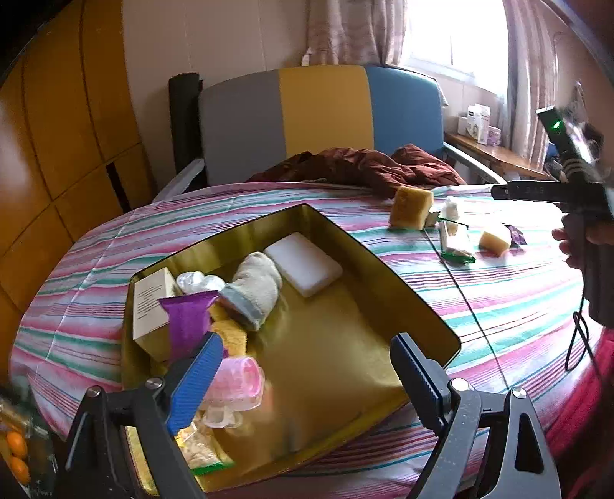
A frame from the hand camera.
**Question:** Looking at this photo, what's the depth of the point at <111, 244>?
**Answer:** approx. 17.3 in

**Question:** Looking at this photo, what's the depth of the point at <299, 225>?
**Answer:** approx. 13.6 in

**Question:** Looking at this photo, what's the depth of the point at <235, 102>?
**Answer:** approx. 31.5 in

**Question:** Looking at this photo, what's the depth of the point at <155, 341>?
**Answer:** approx. 7.8 in

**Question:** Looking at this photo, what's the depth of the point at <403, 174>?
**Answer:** approx. 17.4 in

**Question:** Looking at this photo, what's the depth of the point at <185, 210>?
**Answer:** approx. 19.4 in

